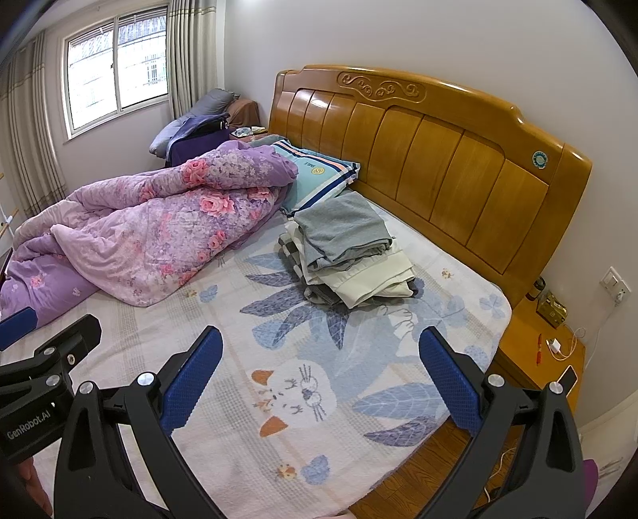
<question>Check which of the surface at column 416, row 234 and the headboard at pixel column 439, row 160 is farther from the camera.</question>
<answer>the surface at column 416, row 234</answer>
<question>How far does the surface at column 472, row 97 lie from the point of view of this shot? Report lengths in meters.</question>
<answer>0.568m</answer>
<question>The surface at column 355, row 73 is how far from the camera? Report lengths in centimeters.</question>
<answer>91.0cm</answer>
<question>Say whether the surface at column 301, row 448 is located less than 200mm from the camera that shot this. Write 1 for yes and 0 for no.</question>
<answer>0</answer>
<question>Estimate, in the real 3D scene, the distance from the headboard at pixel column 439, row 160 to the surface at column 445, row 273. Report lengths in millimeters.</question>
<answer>410mm</answer>
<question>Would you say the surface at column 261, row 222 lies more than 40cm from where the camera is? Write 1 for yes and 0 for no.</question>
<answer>1</answer>
